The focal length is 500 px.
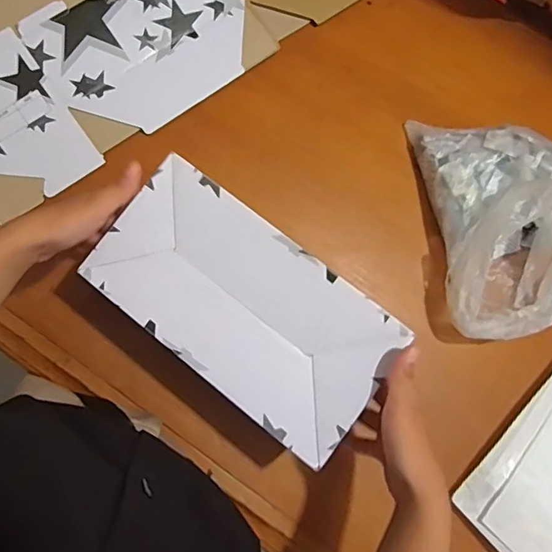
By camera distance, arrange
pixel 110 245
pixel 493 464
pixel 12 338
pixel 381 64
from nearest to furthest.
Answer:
pixel 110 245
pixel 12 338
pixel 493 464
pixel 381 64

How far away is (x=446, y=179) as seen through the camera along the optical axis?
2.020ft

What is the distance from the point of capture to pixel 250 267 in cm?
47.2

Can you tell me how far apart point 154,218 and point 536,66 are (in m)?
0.620

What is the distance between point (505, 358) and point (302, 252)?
0.985 feet

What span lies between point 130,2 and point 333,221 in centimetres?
37.9

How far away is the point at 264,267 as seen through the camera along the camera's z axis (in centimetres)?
47.2

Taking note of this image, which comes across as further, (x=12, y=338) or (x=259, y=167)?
(x=259, y=167)

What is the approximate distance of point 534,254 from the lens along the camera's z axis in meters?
0.630

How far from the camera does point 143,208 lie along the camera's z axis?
0.465 metres

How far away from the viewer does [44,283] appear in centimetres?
54.3

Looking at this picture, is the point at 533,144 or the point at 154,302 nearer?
the point at 154,302

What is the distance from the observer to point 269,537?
554 mm

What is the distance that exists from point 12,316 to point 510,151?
1.961 ft

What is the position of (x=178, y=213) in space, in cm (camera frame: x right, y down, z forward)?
(-9.5, -6.1, 46.8)

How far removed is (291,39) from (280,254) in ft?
1.174

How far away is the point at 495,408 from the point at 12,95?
26.08 inches

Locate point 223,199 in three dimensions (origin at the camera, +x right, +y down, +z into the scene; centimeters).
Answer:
(-5.1, -7.5, 46.7)

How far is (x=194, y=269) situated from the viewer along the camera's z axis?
0.472 m

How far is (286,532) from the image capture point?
553mm

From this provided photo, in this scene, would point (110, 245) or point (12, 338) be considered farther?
point (12, 338)

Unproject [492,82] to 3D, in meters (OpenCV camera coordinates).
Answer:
(0.309, -0.282, 0.724)

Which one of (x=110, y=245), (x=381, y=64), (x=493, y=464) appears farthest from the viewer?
(x=381, y=64)
